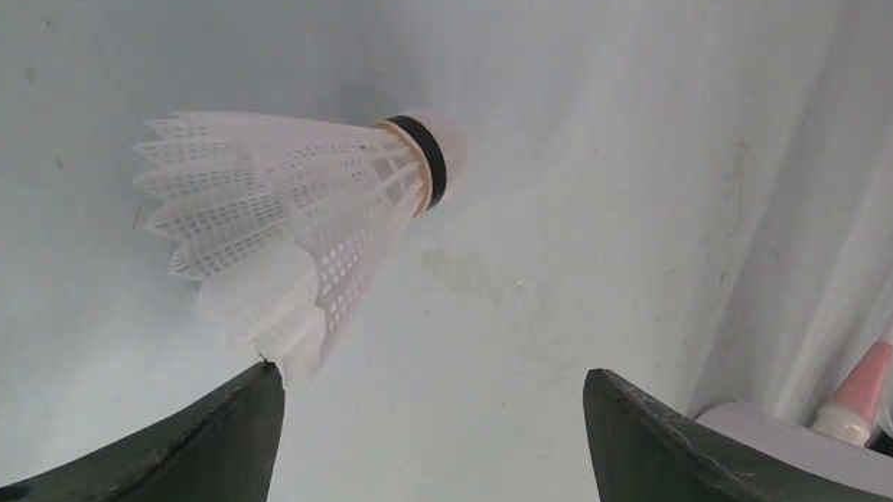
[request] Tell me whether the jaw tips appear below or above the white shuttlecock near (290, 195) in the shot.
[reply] below
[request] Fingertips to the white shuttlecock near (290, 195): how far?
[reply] approx 5.6 centimeters
